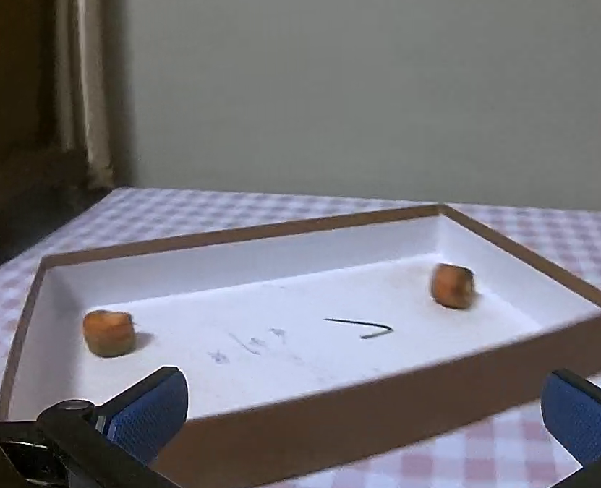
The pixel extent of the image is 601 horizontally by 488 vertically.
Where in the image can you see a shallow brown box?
[296,393]

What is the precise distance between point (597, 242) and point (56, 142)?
0.674 meters

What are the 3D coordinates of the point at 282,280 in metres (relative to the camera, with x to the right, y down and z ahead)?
(-0.014, 0.028, 0.422)

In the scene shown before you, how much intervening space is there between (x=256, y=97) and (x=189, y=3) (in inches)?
6.20

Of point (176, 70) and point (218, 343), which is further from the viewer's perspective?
point (176, 70)

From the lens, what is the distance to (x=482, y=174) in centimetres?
61.5

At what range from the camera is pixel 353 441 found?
23.4 centimetres

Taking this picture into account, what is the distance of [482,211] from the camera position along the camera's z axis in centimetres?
57.0

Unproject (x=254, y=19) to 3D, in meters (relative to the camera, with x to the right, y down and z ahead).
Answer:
(-0.063, -0.277, 0.630)

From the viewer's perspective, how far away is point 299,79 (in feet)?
2.105

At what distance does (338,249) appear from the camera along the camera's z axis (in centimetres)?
43.0

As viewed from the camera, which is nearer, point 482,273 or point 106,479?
point 106,479

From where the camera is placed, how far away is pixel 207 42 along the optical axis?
65.7 centimetres

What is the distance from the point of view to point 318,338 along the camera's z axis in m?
0.341

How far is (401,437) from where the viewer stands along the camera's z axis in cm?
24.2

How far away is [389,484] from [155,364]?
0.529ft

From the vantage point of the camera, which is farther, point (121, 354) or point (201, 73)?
point (201, 73)

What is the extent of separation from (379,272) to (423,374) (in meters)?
0.202
